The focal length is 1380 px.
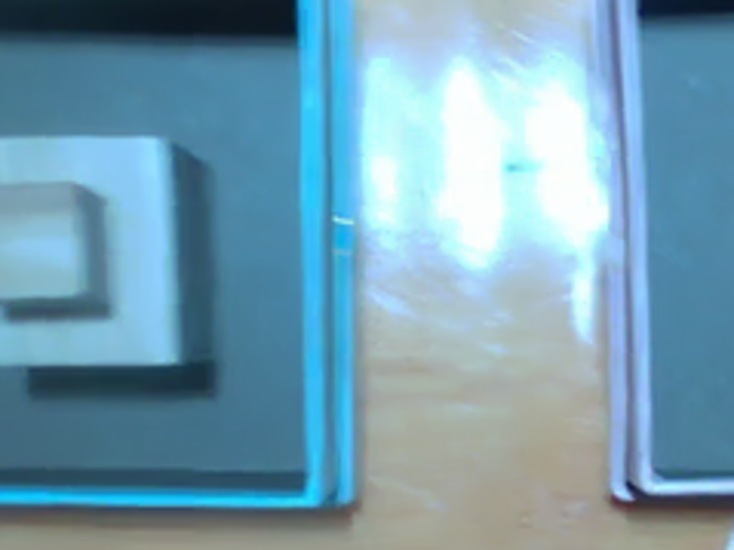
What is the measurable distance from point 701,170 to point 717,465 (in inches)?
3.51

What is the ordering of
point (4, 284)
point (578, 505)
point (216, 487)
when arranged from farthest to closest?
1. point (578, 505)
2. point (216, 487)
3. point (4, 284)

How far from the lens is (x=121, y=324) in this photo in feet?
1.22

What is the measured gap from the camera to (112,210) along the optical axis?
1.222 feet

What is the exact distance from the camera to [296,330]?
1.406 feet

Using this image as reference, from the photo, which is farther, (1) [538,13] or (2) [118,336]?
(1) [538,13]

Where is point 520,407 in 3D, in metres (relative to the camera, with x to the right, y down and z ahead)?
(0.047, 0.041, 0.425)

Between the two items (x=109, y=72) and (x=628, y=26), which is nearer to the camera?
(x=628, y=26)

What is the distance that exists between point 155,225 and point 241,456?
0.09 m

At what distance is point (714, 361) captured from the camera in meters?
0.41

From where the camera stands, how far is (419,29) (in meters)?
0.43

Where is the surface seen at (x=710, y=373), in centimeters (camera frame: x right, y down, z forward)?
(10.4, 2.9, 41.2)

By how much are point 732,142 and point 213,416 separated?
0.586 feet

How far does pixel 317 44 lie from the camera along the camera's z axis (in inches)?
14.28

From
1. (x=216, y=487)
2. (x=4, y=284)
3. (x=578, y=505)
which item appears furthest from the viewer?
(x=578, y=505)

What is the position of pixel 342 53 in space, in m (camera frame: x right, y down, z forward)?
(-0.007, -0.063, 0.405)

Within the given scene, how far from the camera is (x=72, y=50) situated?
0.44 m

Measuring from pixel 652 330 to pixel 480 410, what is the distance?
0.191ft

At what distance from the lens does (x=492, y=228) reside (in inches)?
16.92

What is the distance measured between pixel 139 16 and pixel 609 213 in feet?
0.49

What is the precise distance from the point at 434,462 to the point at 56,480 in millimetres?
113

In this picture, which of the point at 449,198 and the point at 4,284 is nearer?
the point at 4,284

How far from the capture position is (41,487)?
37.5cm
